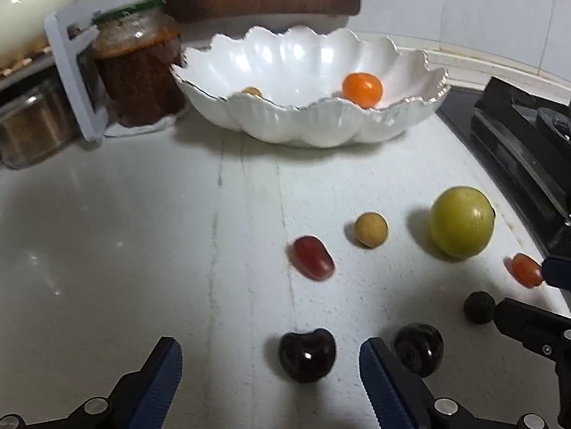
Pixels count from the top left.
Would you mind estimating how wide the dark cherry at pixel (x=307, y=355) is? 1.1 inches or so.
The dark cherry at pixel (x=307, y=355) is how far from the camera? The dark cherry at pixel (x=307, y=355) sits about 5.7 inches away.
